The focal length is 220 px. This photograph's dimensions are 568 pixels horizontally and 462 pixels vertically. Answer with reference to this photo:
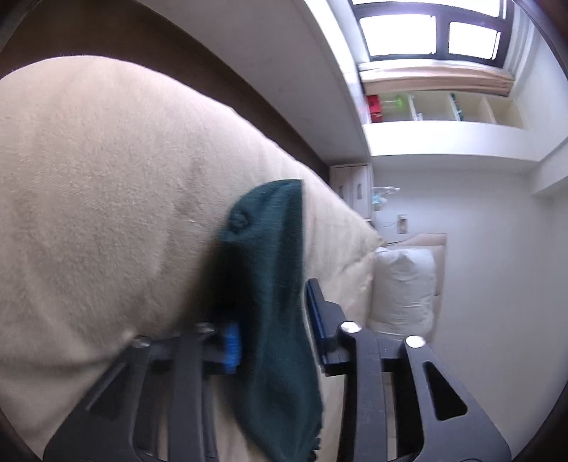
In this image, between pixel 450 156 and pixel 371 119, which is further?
pixel 371 119

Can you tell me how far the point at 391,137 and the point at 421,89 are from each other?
0.60 m

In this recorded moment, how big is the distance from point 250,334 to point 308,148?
5.418ft

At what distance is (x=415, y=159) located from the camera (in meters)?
1.50

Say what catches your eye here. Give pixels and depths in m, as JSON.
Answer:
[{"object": "sleeve cuff", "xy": [270, 256], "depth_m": 0.115}]

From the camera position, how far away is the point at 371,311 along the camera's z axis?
1086 mm

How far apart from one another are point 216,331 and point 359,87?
191.3cm

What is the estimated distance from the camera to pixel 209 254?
109 mm

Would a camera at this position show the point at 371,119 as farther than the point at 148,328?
Yes

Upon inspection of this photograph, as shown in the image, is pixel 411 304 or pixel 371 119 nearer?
pixel 411 304

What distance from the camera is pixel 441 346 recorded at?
142.1cm

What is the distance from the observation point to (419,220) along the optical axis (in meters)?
1.69

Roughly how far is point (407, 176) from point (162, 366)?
2.17 meters

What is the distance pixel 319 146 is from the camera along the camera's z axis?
1570 millimetres

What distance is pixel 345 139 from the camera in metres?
1.42

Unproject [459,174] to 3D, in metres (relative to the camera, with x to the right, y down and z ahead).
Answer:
(1.662, -0.527, 1.470)

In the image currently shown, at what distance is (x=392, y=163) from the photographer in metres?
1.67

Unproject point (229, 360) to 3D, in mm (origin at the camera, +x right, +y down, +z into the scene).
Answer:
(-18, 47, 70)
